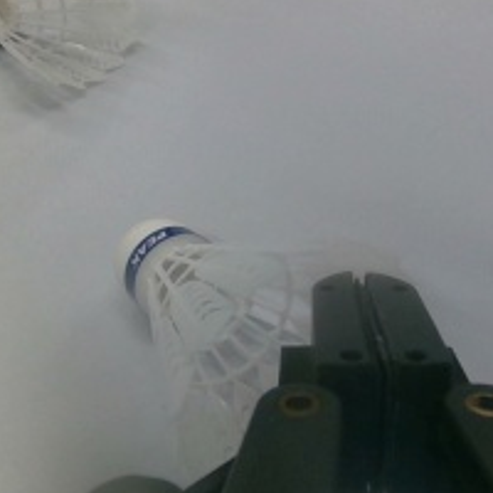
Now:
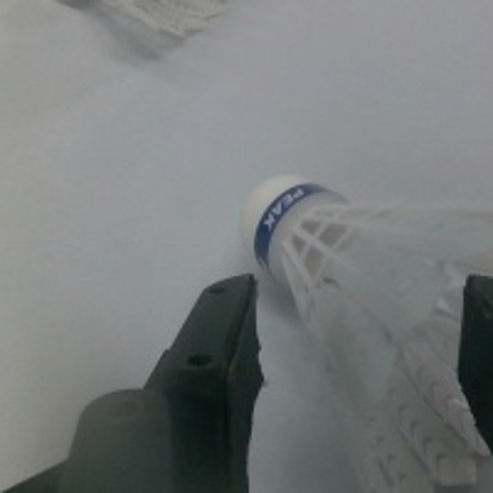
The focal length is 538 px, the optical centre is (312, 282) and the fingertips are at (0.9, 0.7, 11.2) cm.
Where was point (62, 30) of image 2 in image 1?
out of view
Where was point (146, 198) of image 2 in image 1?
[37, 239]
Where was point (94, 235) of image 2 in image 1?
out of view
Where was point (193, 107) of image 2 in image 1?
[88, 154]
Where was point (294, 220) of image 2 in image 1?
[157, 259]
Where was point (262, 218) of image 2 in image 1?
[130, 257]
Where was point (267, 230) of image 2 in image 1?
[133, 268]
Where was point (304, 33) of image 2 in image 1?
[196, 86]
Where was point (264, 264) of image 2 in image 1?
[133, 298]
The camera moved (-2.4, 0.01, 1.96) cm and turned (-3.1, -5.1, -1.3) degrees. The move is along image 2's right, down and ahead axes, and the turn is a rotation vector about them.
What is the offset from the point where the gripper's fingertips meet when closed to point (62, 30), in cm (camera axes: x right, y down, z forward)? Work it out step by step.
Match in image 1: out of view, so can't triangulate
Depth by eye ≈ 21.8 cm
Right of the camera = (x − centre x) × depth / focal length = (62 − 312) × 21.8 / 538 = -10.1 cm
Down from the camera = (y − centre y) × depth / focal length = (30 − 282) × 21.8 / 538 = -10.2 cm
Offset = (right, down, depth) − fingertips = (-10.1, -10.2, 21.8) − (0.9, 0.7, 11.2) = (-11.0, -10.9, 10.6) cm
Is that point where the fingertips would close? no
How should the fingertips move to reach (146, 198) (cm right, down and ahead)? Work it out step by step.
Match in image 1: (37, 239)
Lens distortion: small
Corrected for the turn = (37, 239) rotated by (3.1, 5.1, 1.3) degrees = (95, 206)
Parallax in x = 95 − 146 = -51 px
Pixels from centre = 95 − 312 = -217 px
Depth = (focal length × move right − pixels from centre × move ahead) / parallax = (538 × (-2.4) − (-217) × 1.96) / (-51) = (-1291.2 − (-425.32)) / (-51) = -865.88 / (-51) = 17.0 cm
Right of the camera = (x − centre x) × depth / focal length = (146 − 312) × 17.0 / 538 = -5.2 cm
Down from the camera = (y − centre y) × depth / focal length = (198 − 282) × 17.0 / 538 = -2.7 cm
Offset = (right, down, depth) − fingertips = (-5.2, -2.7, 17.0) − (0.9, 0.7, 11.2) = (-6.1, -3.4, 5.8) cm
Is that point where the fingertips would close? no
